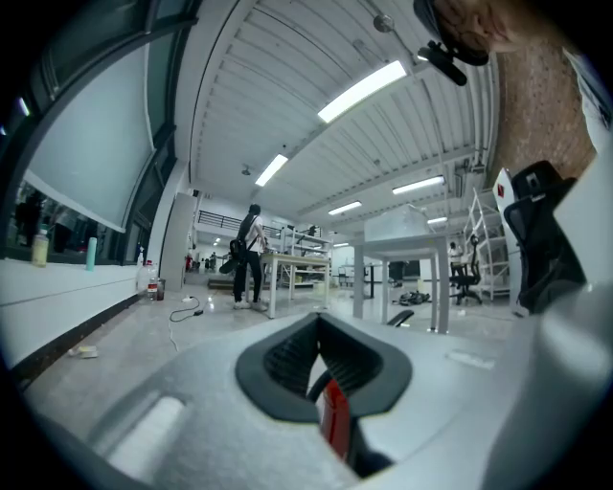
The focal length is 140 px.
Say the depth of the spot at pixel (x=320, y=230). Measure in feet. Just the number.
16.6
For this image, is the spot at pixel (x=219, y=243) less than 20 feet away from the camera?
Yep.
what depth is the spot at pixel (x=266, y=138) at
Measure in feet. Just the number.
7.0
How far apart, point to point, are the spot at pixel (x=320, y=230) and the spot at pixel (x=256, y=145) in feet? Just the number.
11.0
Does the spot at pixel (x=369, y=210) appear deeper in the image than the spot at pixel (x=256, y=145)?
Yep.
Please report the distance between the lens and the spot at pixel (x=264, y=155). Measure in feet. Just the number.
8.3
